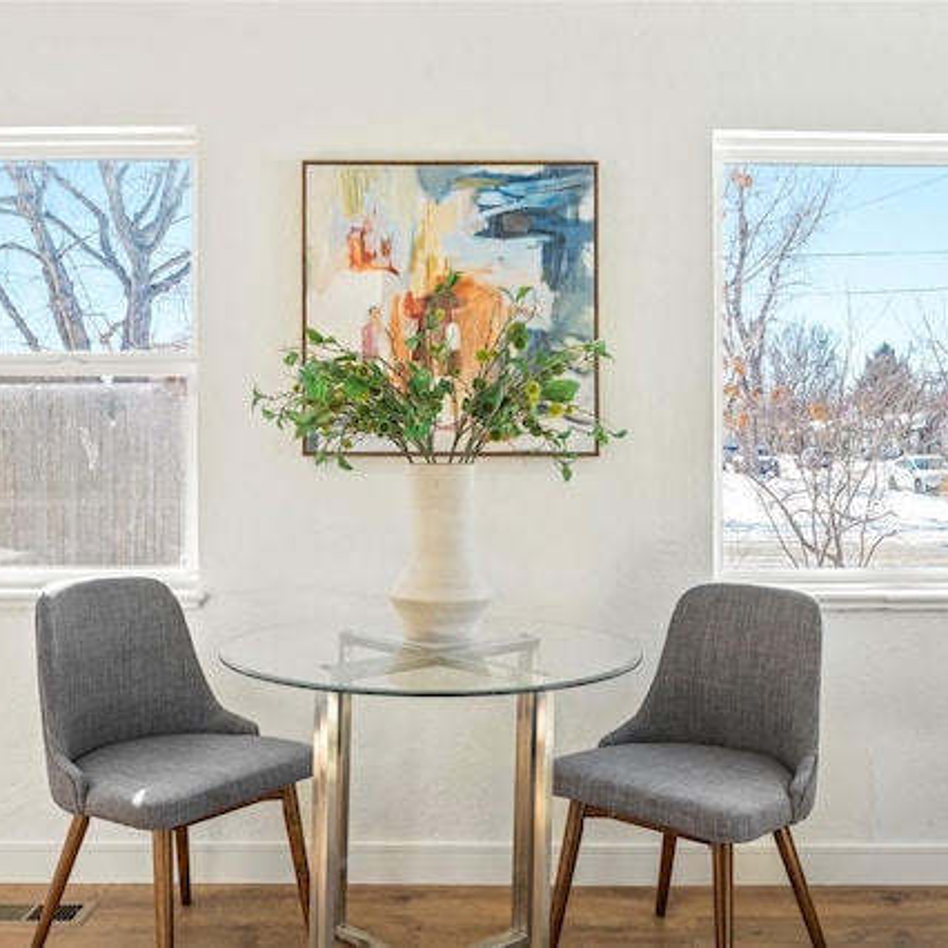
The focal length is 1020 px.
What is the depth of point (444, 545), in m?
2.232
